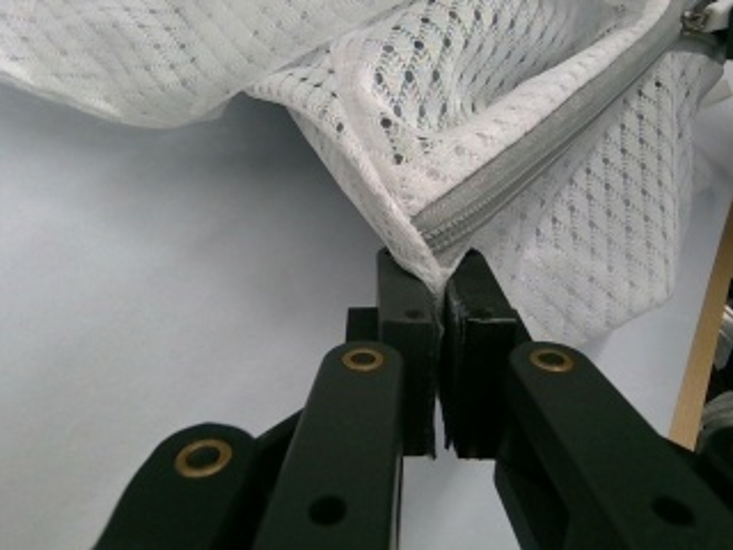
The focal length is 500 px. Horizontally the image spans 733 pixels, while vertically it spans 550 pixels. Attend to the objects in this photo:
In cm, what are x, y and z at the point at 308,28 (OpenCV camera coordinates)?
(-1.7, -7.3, 14.7)

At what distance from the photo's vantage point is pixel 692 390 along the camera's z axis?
211 millimetres

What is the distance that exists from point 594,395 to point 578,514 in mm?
17

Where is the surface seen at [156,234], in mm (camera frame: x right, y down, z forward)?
(-66, -13, 158)

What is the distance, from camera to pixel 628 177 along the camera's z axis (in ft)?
0.486

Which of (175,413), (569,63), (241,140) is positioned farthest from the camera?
(241,140)

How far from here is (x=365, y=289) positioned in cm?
17.5

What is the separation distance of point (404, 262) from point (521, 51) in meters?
0.081

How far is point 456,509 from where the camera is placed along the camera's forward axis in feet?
0.510

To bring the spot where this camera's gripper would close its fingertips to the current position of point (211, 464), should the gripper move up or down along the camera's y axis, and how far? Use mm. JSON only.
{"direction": "down", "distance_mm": 21}

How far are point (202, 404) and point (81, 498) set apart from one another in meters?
0.036

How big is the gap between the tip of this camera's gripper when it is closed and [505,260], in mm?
40

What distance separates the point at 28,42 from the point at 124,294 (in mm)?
85

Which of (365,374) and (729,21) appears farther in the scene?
(729,21)

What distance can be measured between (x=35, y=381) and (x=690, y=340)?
0.250 meters

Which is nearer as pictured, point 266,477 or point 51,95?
point 266,477

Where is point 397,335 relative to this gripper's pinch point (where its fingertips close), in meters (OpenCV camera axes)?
(-0.007, 0.008, -0.028)

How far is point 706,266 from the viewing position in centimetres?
24.5

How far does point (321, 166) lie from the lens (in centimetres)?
18.9

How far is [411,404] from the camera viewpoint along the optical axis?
84 millimetres

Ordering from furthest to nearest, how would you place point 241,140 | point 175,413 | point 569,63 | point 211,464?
point 241,140
point 175,413
point 569,63
point 211,464

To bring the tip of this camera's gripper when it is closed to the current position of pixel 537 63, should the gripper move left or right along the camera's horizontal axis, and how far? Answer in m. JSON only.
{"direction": "right", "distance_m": 0.038}

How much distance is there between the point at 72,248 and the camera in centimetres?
14.8

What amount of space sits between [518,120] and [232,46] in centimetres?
9.2

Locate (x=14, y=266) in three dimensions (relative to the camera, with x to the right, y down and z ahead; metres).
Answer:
(-0.099, -0.002, 0.141)

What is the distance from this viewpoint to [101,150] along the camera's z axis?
0.532 ft

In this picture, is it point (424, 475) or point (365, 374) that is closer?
point (365, 374)
